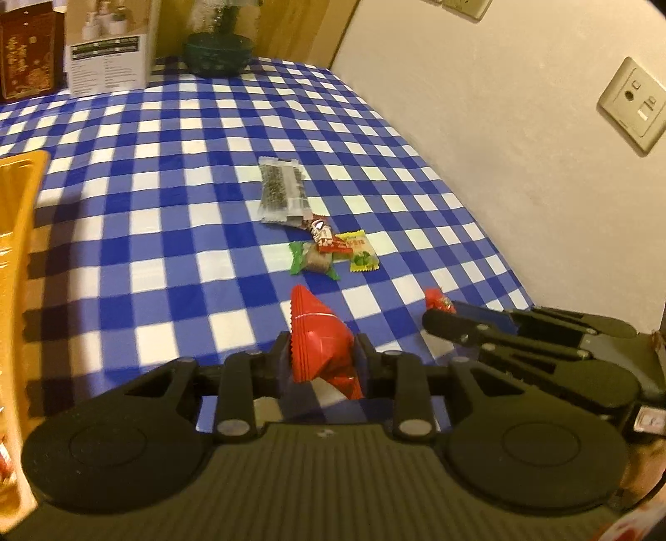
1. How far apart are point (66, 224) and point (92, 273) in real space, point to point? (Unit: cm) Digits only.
6.6
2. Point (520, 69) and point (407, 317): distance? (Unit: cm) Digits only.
35.7
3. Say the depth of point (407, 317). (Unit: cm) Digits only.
26.4
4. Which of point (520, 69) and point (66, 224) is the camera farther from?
point (520, 69)
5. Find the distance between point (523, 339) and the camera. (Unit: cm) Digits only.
13.4
